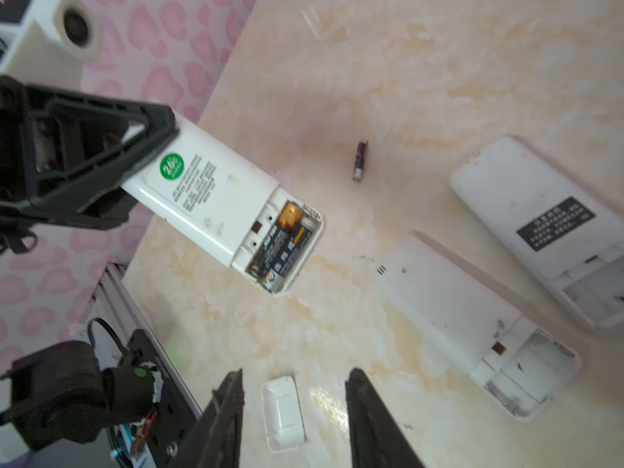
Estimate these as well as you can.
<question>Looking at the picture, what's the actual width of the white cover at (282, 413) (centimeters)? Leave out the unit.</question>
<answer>3.9</answer>
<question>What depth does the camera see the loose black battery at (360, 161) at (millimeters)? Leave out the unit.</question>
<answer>295</answer>
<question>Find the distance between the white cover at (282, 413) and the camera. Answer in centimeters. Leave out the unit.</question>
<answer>26.9</answer>
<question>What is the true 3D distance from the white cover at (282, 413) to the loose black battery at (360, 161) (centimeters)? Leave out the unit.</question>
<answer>24.9</answer>
